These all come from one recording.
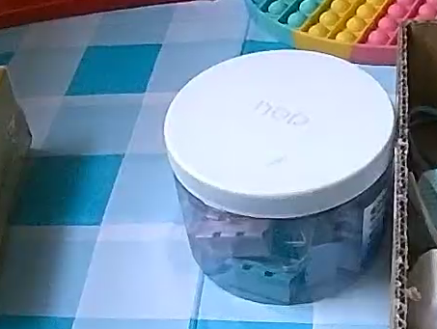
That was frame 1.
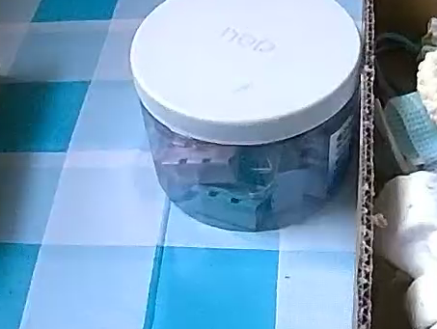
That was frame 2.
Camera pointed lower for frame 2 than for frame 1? yes
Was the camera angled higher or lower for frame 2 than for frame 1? lower
